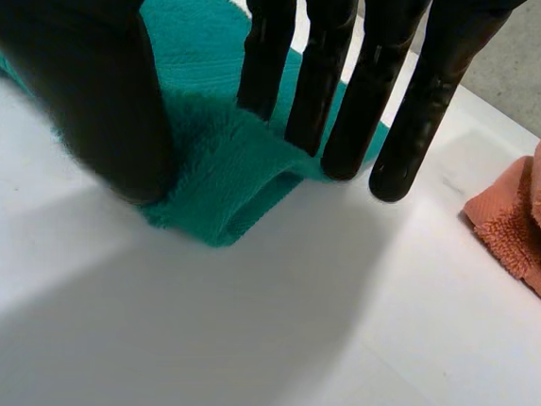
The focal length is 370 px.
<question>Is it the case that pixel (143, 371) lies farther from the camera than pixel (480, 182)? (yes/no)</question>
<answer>no</answer>
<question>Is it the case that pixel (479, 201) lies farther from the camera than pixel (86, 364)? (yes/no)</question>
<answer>yes</answer>
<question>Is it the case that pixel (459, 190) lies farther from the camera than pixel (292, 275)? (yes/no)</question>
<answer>yes</answer>
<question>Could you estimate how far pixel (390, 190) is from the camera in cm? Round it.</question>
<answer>13</answer>
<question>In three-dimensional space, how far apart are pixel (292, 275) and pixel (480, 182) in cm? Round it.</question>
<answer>19</answer>
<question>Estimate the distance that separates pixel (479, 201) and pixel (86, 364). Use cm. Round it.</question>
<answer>19</answer>
